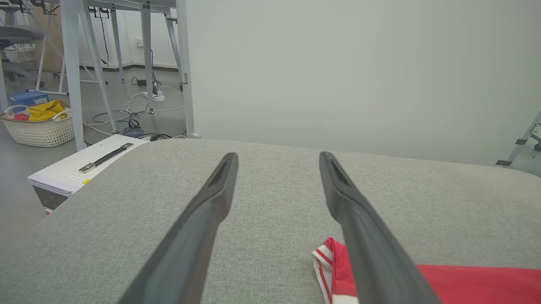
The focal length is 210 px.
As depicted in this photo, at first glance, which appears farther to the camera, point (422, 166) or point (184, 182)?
point (422, 166)

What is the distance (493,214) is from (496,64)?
1.731 feet

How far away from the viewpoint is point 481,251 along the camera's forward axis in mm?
264

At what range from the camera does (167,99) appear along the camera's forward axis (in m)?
1.897

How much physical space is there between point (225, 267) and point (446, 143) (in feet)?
2.774

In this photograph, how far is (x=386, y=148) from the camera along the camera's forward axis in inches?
29.29

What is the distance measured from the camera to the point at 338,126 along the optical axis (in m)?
0.716

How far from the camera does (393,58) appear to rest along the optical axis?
0.600m

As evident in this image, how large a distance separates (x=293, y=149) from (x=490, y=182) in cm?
44.5

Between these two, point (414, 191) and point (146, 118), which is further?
point (146, 118)

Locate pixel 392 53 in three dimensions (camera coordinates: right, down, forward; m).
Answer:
(0.355, -0.264, 0.594)

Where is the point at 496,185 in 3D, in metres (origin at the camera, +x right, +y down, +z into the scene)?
(0.498, 0.091, 0.430)

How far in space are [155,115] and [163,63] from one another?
1.537m

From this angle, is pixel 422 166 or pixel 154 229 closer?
pixel 154 229

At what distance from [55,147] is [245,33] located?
4.052ft

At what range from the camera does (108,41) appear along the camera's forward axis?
2241mm

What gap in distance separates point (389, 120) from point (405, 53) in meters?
0.209

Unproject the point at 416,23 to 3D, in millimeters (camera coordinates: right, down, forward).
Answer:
(400, -332, 552)

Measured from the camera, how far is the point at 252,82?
0.666 meters

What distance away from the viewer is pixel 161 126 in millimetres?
1402

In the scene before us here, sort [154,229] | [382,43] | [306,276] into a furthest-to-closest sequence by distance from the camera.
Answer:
1. [382,43]
2. [154,229]
3. [306,276]

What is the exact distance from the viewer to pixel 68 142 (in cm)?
111.0

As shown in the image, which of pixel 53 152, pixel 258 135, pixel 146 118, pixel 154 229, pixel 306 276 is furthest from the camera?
pixel 146 118
